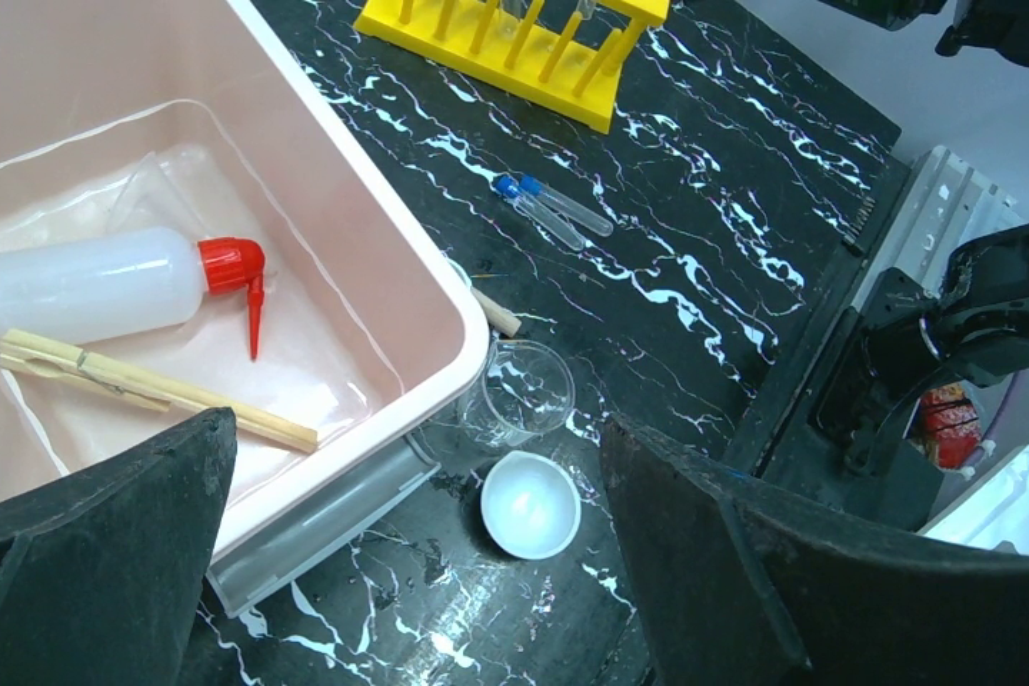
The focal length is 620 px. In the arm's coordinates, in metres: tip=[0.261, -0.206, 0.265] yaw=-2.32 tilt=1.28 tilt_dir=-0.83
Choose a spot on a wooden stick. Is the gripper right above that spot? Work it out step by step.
Wooden stick: at (136, 383)
Spot straight below the gripper: (350, 500)
Error right in the picture ≈ -0.110 m
Error up in the picture ≈ 0.073 m
Picture right, in the arm's axes = (cos(yaw), sin(yaw)) = (cos(-2.32), sin(-2.32)) = (-0.681, -0.732)
Picture up, in the arm's axes = (-sin(yaw), cos(yaw)) = (0.732, -0.681)
Move = error right * picture right + error up * picture up = -0.110 * (-0.681, -0.732) + 0.073 * (0.732, -0.681) = (0.128, 0.031) m
Goal = tip + move = (0.261, -0.206) + (0.128, 0.031) = (0.389, -0.175) m
Length of the move = sqrt(0.128^2 + 0.031^2) = 0.132 m
Lined up (within 0.02 m)? 0.132 >= 0.02, so no
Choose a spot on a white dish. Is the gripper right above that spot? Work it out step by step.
White dish: at (530, 502)
Spot straight below the gripper: (350, 500)
Error right in the picture ≈ 0.129 m
Error up in the picture ≈ 0.020 m
Picture right, in the arm's axes = (cos(yaw), sin(yaw)) = (cos(-2.32), sin(-2.32)) = (-0.681, -0.732)
Picture up, in the arm's axes = (-sin(yaw), cos(yaw)) = (0.732, -0.681)
Move = error right * picture right + error up * picture up = 0.129 * (-0.681, -0.732) + 0.020 * (0.732, -0.681) = (-0.073, -0.108) m
Goal = tip + move = (0.261, -0.206) + (-0.073, -0.108) = (0.188, -0.314) m
Length of the move = sqrt((-0.073)^2 + (-0.108)^2) = 0.130 m
Lined up (within 0.02 m)? 0.130 >= 0.02, so no
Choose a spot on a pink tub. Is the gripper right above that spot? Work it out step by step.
Pink tub: at (402, 273)
Spot straight below the gripper: (350, 500)
Error right in the picture ≈ 0.022 m
Error up in the picture ≈ 0.112 m
Picture right, in the arm's axes = (cos(yaw), sin(yaw)) = (cos(-2.32), sin(-2.32)) = (-0.681, -0.732)
Picture up, in the arm's axes = (-sin(yaw), cos(yaw)) = (0.732, -0.681)
Move = error right * picture right + error up * picture up = 0.022 * (-0.681, -0.732) + 0.112 * (0.732, -0.681) = (0.067, -0.092) m
Goal = tip + move = (0.261, -0.206) + (0.067, -0.092) = (0.328, -0.298) m
Length of the move = sqrt(0.067^2 + (-0.092)^2) = 0.114 m
Lined up (within 0.02 m)? 0.114 >= 0.02, so no
